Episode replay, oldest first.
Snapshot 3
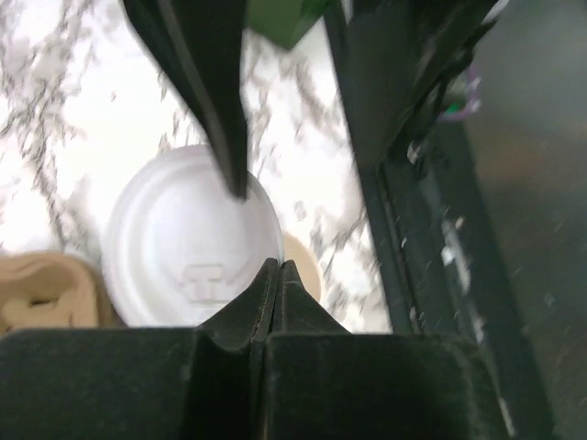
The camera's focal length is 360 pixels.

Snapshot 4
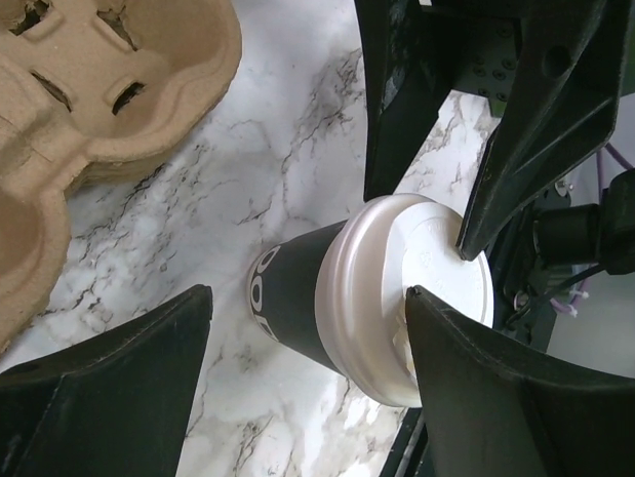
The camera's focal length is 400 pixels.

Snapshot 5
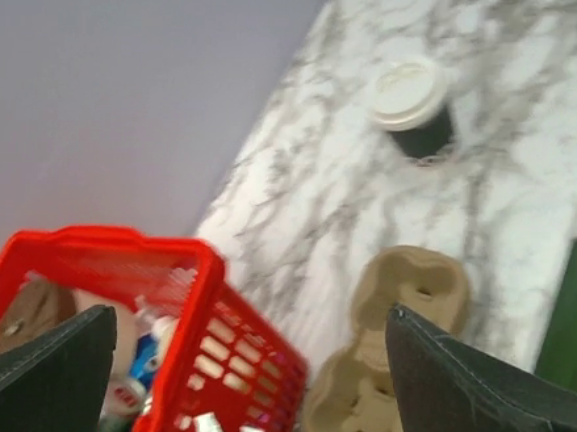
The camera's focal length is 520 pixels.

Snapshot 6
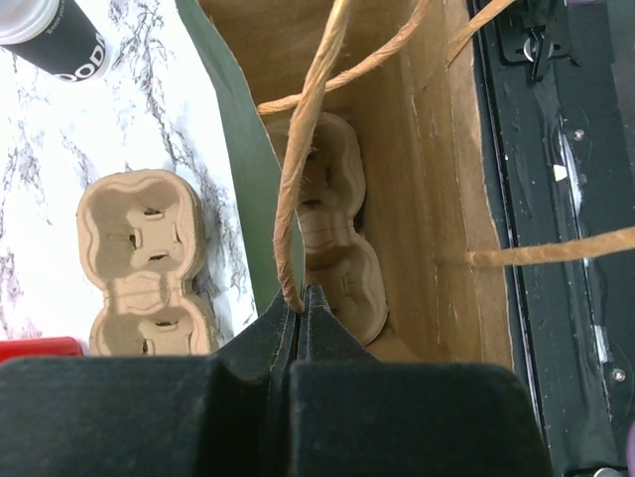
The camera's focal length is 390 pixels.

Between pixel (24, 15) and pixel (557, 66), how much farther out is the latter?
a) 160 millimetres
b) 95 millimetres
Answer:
b
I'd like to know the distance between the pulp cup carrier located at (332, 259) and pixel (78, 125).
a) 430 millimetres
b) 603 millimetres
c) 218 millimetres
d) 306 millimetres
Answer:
d
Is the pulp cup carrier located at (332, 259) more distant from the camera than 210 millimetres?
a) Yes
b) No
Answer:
a
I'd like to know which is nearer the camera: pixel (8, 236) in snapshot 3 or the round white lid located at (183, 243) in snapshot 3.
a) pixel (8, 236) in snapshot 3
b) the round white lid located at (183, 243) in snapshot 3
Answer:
b
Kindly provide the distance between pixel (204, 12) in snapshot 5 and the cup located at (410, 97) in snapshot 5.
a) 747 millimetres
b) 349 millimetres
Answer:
b
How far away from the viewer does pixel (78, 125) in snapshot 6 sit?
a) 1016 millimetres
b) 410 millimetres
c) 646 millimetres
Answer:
b
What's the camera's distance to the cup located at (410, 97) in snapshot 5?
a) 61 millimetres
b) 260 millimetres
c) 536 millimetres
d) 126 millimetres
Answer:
c
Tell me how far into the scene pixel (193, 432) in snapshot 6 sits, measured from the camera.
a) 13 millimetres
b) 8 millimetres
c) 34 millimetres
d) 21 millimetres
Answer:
c
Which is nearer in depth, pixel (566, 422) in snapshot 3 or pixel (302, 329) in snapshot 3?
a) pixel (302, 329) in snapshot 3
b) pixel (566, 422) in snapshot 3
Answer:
a
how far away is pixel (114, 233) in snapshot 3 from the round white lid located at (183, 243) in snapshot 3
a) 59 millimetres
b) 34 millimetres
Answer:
b
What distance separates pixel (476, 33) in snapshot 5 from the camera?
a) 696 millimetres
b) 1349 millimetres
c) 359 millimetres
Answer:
a
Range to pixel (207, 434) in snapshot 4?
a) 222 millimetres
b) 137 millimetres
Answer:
a
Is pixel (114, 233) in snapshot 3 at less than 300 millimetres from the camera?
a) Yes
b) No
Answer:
a
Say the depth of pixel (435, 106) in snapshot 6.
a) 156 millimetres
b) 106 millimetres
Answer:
a
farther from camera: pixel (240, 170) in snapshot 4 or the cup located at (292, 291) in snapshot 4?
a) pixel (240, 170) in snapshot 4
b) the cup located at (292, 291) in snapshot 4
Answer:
a
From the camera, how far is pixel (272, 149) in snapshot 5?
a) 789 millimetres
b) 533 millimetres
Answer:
a
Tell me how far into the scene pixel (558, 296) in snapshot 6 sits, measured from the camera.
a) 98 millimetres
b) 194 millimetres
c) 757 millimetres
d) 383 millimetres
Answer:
d
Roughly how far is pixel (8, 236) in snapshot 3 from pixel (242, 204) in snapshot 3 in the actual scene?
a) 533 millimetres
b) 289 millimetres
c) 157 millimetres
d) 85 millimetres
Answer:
b
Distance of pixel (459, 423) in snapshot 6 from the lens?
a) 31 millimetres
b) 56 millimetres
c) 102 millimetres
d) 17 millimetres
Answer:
a
